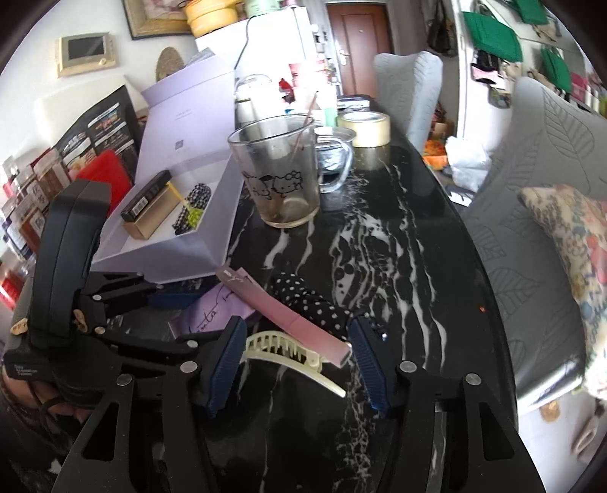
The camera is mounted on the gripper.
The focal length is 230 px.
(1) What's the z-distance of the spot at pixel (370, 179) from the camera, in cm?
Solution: 30.1 centimeters.
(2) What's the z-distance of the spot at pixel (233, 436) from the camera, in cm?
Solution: 12.5 centimeters.
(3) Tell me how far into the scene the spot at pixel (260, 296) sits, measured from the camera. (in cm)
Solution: 16.6 centimeters.
